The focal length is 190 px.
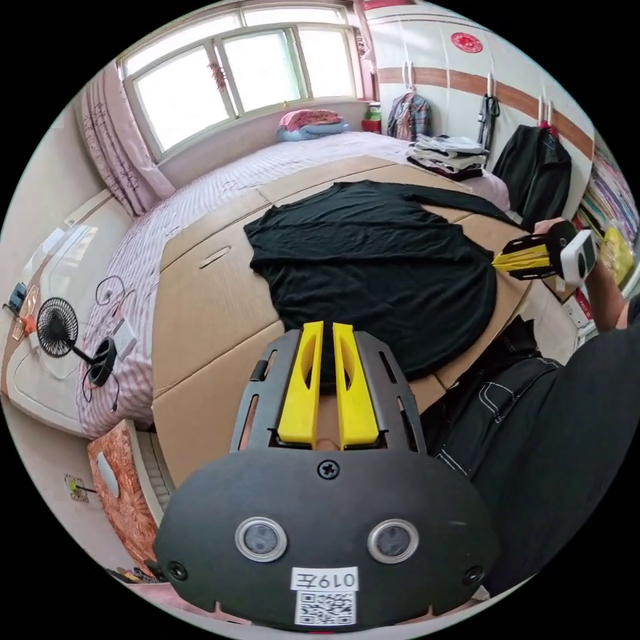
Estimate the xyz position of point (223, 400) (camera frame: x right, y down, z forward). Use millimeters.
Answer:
(-183, 140, 301)

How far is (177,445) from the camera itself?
0.860 ft

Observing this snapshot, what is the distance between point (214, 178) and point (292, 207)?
1.493 m

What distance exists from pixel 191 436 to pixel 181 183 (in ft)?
8.524

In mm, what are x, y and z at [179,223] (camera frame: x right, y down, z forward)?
(-884, -612, 849)

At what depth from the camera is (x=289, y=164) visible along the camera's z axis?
101.8cm

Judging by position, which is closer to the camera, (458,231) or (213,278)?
(458,231)

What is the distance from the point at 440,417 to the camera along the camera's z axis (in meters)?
0.243

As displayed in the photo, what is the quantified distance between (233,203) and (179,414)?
91.4 cm

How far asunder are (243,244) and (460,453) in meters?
0.730

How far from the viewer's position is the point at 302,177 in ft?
2.520

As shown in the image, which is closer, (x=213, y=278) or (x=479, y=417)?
(x=479, y=417)

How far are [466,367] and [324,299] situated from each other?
0.961 feet

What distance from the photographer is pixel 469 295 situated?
1.058 feet

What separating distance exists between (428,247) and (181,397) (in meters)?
0.654

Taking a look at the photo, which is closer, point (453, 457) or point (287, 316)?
point (453, 457)

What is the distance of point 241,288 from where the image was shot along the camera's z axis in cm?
43.2

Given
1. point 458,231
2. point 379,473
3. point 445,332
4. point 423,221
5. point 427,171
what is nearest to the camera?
point 379,473

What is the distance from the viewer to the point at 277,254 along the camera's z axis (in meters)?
0.448

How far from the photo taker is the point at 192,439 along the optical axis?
0.880 ft

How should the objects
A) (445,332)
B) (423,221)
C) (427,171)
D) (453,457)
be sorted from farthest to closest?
(427,171)
(423,221)
(445,332)
(453,457)

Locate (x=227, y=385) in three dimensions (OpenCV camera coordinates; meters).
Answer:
(-0.180, 0.115, 0.314)

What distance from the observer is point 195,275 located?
1.676 feet
